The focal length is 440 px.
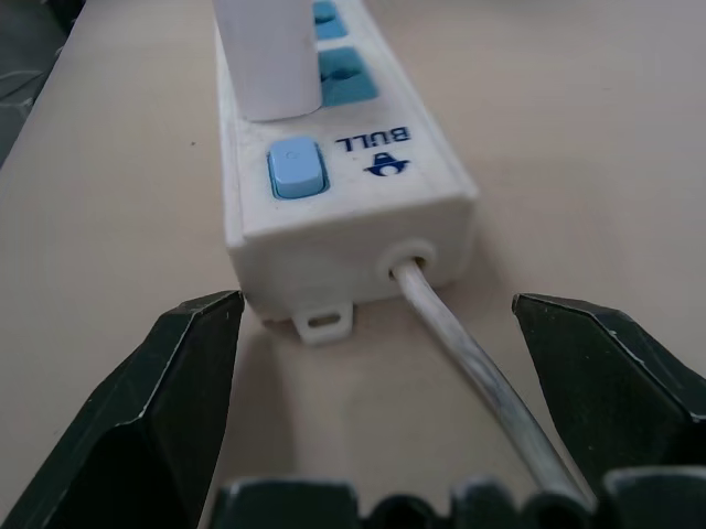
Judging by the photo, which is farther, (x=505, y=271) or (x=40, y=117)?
(x=40, y=117)

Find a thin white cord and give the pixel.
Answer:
[463,352]

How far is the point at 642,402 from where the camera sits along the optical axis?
63 mm

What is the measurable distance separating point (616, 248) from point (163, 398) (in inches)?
4.97

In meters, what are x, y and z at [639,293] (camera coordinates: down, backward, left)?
(0.008, -0.117, -0.079)

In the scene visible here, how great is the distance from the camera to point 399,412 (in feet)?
0.32

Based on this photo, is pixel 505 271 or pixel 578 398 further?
pixel 505 271

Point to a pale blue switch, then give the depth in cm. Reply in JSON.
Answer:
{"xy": [296, 168], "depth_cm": 9.6}

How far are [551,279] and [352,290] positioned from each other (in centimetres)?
5.5

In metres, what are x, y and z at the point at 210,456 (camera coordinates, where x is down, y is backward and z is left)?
(0.034, -0.076, 0.024)

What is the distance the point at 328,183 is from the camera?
0.10 m

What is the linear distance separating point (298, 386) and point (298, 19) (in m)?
0.08

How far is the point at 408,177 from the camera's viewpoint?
10.2 cm

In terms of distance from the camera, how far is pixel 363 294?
0.366 ft

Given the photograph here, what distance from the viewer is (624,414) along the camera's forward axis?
66 mm

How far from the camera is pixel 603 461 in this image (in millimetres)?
71

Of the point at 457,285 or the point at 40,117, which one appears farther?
the point at 40,117

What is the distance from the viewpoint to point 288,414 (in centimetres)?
10.1

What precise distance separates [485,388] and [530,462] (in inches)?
0.66
